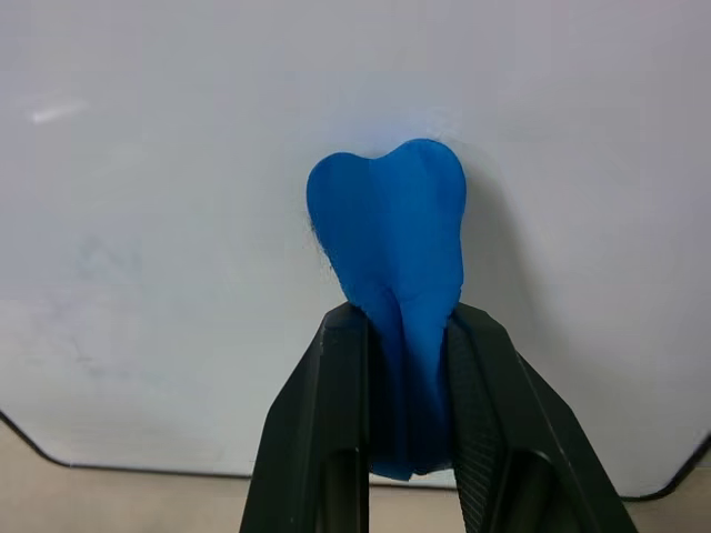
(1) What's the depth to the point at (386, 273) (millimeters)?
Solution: About 88 millimeters
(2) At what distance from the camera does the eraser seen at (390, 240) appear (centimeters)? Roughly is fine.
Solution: About 9 centimeters
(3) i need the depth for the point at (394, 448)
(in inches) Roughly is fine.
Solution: About 3 inches
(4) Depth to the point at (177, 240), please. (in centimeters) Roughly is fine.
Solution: About 12 centimeters
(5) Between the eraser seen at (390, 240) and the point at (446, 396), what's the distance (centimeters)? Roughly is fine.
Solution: About 3 centimeters
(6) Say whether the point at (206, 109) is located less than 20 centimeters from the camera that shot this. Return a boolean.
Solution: True
